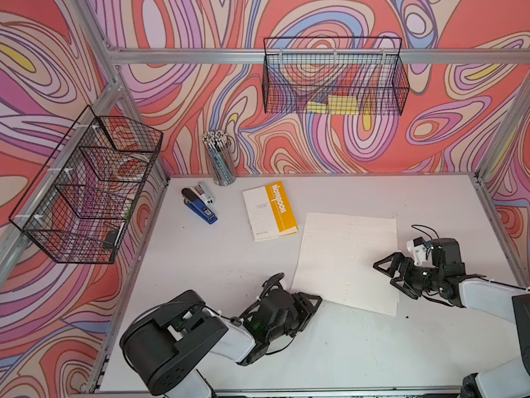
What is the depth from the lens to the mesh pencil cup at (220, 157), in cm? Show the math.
Opposite edges: (214, 129), (225, 185)
Physical span ≈ 20.0 cm
Apparent span = sqrt((225 - 214)^2 + (185 - 129)^2) = 57 px
Focal length ≈ 330 px
Distance from the camera = focal length * physical span / apparent span = 330 * 20.0 / 57 = 115.8 cm
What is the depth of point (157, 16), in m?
0.846
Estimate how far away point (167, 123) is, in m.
1.087
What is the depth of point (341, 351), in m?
0.844
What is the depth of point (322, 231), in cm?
106.1
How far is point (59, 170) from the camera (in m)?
0.708
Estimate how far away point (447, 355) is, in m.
0.836
